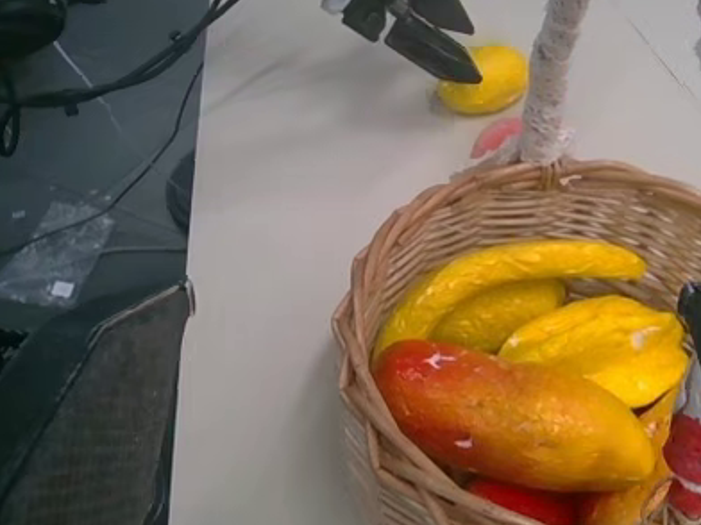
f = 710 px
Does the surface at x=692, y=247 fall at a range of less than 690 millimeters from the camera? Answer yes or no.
yes
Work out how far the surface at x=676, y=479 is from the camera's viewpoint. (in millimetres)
Looks like 176 millimeters.
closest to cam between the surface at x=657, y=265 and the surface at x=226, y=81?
The surface at x=657, y=265 is closer to the camera.
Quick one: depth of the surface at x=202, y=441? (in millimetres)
341 millimeters, roughly.
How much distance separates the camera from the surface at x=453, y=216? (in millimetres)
Depth: 336 millimeters.
